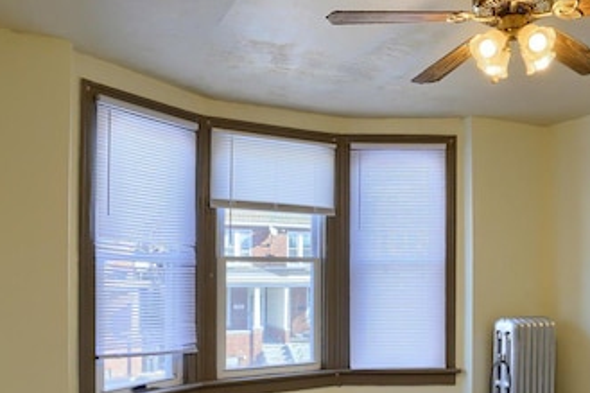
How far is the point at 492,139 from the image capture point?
4.56m

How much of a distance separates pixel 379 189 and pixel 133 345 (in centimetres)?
212

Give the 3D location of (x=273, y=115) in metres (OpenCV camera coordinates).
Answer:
(-0.14, -0.56, 4.42)

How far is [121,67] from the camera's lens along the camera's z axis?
3659mm

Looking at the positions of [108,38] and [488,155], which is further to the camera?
[488,155]

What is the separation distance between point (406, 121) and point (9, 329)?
302cm

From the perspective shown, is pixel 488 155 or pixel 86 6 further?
pixel 488 155

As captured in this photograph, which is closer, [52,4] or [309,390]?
[52,4]

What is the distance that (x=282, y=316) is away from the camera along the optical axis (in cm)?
435

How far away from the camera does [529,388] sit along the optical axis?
4.12 meters

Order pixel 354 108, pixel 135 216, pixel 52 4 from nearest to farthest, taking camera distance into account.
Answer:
pixel 52 4 < pixel 135 216 < pixel 354 108

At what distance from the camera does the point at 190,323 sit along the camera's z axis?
3.93m

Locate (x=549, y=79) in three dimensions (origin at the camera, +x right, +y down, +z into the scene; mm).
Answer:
(1563, -709, 3607)

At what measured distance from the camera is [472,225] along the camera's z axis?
4.45 m

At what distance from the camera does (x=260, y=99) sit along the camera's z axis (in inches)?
166

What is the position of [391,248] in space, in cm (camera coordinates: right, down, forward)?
(75, 40, 452)

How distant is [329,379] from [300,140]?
5.88 ft

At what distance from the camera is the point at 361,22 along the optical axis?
7.15 feet

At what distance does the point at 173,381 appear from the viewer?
3.85 m

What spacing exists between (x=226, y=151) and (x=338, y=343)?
63.8 inches

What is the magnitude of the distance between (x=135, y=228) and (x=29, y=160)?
0.74m

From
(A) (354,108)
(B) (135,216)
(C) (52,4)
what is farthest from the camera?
(A) (354,108)

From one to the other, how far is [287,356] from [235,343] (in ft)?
1.41
